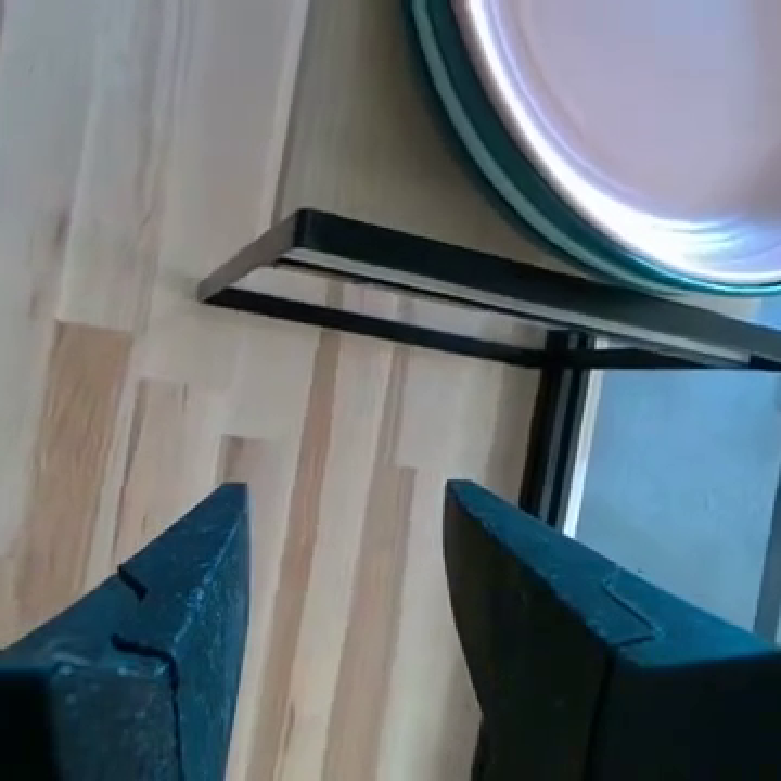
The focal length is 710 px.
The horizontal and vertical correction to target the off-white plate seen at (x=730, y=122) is 131 millimetres right and 58 millimetres up.
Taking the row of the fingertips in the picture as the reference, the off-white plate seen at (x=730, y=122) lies above it.
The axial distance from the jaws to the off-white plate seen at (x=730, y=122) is 143 millimetres.
